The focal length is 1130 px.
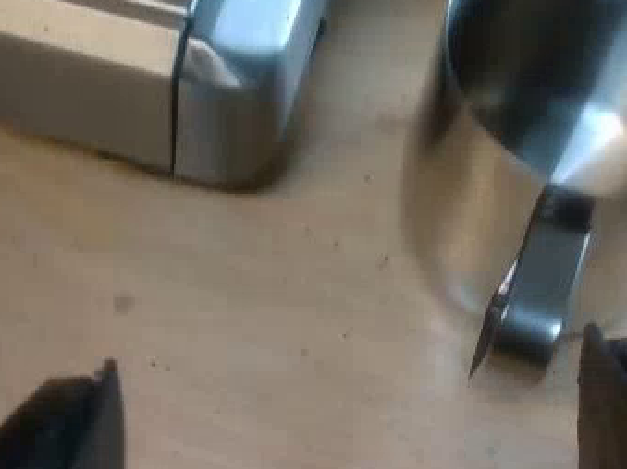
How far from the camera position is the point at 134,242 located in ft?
1.042

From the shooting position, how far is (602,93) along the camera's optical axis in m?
0.276

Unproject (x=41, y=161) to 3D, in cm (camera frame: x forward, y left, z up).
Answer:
(32.6, 7.8, 2.1)

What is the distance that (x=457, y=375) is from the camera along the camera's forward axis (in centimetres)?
30.5

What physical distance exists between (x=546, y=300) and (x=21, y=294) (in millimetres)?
154

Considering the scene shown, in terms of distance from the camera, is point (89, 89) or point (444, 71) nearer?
point (444, 71)

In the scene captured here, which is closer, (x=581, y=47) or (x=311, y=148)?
(x=581, y=47)

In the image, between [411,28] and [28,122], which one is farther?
[411,28]

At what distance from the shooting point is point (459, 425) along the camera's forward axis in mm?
301

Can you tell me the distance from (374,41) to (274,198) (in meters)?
0.060

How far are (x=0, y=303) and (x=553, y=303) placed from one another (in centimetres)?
15.9

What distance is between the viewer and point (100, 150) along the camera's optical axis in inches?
12.90

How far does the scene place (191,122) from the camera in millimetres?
289

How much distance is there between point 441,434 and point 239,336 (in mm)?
60

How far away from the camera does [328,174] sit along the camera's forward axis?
0.326 m

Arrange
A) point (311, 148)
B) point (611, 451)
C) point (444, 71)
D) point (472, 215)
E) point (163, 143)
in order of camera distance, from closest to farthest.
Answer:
point (611, 451) → point (444, 71) → point (472, 215) → point (163, 143) → point (311, 148)

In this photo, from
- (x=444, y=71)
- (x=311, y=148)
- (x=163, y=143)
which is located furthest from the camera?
(x=311, y=148)

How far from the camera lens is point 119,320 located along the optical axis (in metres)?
0.309

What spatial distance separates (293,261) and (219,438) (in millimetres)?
53

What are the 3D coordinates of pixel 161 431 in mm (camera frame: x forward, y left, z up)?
(299, 40, -52)

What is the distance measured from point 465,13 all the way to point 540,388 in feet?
0.364

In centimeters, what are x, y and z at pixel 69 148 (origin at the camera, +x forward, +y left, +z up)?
(32.8, 7.1, 2.5)

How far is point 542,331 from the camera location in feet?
0.729
